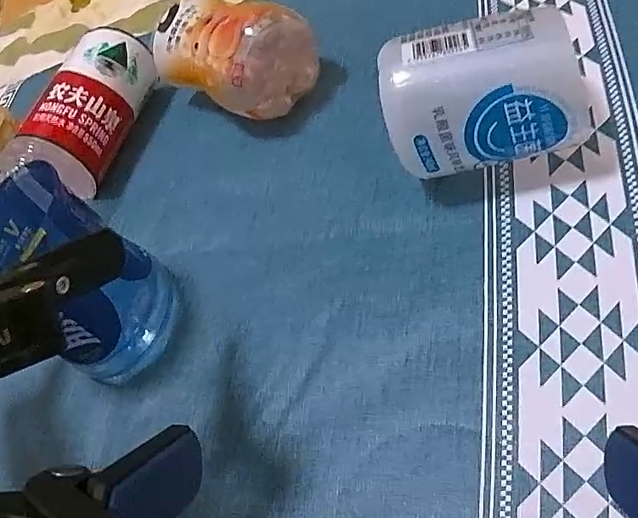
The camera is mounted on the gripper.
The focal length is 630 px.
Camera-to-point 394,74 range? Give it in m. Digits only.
0.23

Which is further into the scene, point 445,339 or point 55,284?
point 445,339

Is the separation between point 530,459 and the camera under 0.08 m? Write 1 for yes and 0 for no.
0

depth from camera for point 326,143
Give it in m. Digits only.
0.31

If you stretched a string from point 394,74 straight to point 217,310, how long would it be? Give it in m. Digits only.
0.13

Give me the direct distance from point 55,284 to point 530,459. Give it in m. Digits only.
0.16

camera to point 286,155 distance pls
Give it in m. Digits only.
0.31

